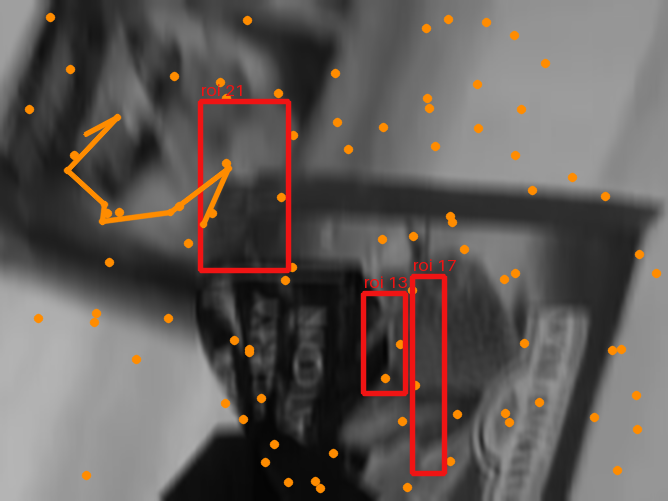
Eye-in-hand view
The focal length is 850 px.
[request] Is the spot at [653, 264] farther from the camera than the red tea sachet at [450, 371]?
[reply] Yes
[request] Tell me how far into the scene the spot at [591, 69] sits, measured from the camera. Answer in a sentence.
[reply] Relative to the camera, the spot at [591, 69] sits at a depth of 25.6cm.
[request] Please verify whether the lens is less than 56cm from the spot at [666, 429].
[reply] Yes
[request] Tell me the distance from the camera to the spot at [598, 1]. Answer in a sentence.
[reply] From where the picture was taken, the spot at [598, 1] is about 25.9cm away.
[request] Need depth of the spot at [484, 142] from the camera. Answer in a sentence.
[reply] The spot at [484, 142] appears at a camera distance of 25.6cm.
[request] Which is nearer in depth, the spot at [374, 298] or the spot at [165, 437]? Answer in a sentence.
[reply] Between the spot at [374, 298] and the spot at [165, 437], the one that comes first in depth is the spot at [374, 298].
